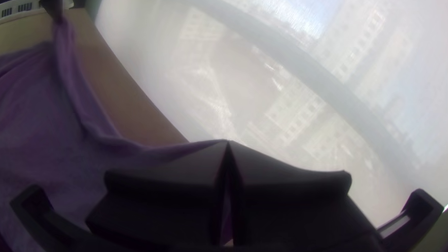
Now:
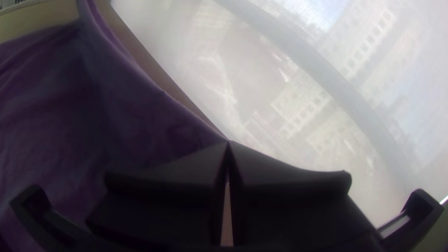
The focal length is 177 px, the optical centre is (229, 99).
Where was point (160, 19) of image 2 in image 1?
[145, 33]
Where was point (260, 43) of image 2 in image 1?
[251, 54]
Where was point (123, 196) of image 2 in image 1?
on the gripper
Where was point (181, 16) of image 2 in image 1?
[166, 28]
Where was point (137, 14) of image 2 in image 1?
[122, 28]
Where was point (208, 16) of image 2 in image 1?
[194, 27]
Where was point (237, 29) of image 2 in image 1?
[226, 39]
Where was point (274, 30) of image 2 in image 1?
[267, 39]
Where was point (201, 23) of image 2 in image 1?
[187, 35]
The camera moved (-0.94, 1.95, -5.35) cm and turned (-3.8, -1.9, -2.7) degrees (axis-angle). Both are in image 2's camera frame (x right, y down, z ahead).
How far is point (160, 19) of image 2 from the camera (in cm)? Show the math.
Match in image 1: (145, 33)
Lens distortion: too large to triangulate
Depth by eye: about 66.3 cm
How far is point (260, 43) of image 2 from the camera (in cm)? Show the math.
Match in image 1: (251, 54)
Lens distortion: small
Corrected for the turn = (251, 54) rotated by (3.8, 1.9, 2.7) degrees = (260, 42)
Shift in y = 42 - 43 = -1 px, too small to triangulate
Depth by eye: about 48.9 cm
